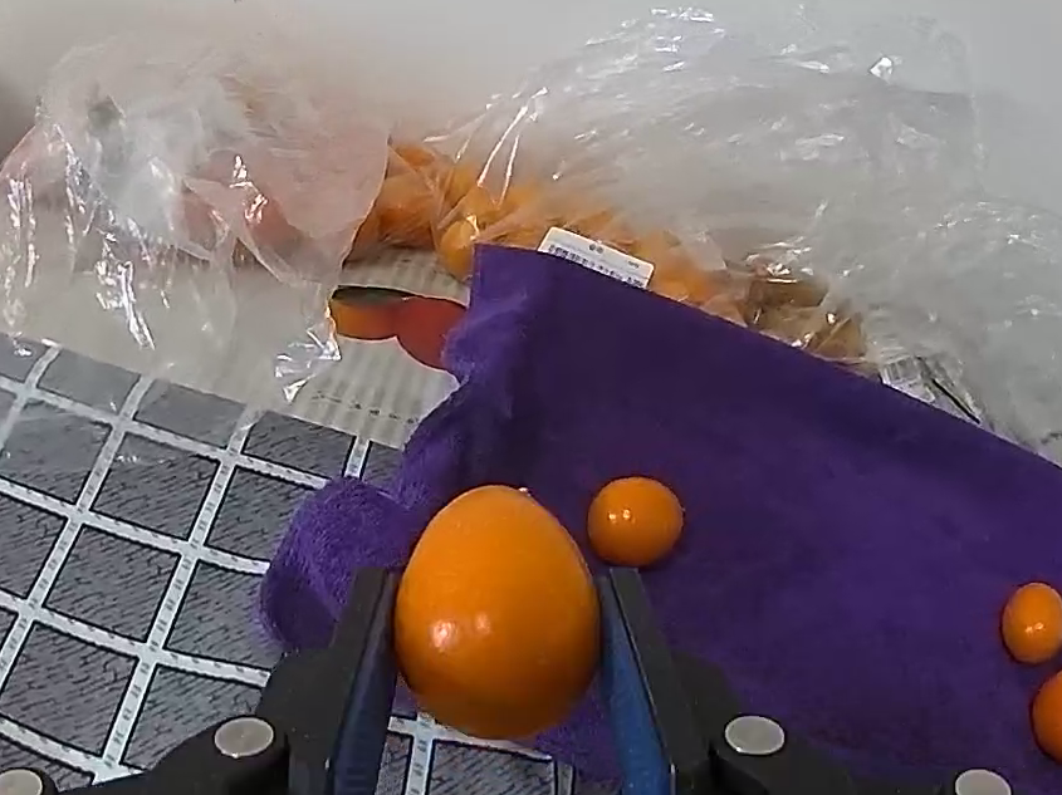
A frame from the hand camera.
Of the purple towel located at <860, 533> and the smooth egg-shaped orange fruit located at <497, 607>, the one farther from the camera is the purple towel.
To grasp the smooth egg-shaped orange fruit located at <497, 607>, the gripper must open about 1.1 inches.
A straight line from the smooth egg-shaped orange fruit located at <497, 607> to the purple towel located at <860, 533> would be 10.2 inches long.
